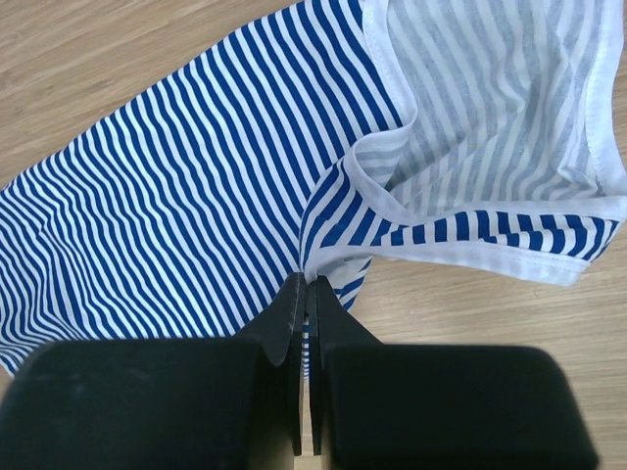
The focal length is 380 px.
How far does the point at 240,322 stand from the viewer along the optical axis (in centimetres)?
28.4

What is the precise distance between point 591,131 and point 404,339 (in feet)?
0.519

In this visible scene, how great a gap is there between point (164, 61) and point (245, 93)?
6.7 centimetres

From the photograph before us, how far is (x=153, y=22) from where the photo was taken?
25.6 centimetres

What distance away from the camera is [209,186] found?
26.4cm

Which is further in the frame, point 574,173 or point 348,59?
point 348,59

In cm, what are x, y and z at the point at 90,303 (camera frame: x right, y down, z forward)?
(-18.5, 5.6, 31.3)

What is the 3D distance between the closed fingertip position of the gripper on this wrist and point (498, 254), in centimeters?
10.4

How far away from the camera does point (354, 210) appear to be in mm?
211

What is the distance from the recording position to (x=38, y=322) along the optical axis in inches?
13.00

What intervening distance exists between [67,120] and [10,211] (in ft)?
0.310

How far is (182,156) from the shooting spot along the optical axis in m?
0.263

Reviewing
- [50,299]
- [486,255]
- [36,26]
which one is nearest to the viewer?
[486,255]

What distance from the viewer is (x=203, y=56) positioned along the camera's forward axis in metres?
0.249

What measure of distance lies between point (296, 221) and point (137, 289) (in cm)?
14.5

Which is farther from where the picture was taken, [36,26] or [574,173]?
[36,26]

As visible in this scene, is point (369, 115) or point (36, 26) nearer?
point (369, 115)

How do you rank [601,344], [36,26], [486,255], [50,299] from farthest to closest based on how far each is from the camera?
[50,299]
[36,26]
[601,344]
[486,255]

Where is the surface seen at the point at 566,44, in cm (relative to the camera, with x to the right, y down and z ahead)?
(12.4, -9.4, 18.7)

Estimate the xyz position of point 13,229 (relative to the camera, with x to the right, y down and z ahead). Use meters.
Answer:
(-0.251, -0.004, 0.316)

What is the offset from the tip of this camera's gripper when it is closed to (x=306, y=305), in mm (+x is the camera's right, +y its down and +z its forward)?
(0, 2, -40)

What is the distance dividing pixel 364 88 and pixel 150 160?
15.6 centimetres

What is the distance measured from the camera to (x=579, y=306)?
0.221 metres

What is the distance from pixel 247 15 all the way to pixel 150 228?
0.529 ft

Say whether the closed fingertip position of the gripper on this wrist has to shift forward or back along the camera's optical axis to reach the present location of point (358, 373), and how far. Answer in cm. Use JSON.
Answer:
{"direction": "back", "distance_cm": 11.6}

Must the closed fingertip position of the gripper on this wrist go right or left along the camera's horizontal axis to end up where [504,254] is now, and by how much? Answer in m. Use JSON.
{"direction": "right", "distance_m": 0.097}

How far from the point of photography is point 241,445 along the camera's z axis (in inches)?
1.32
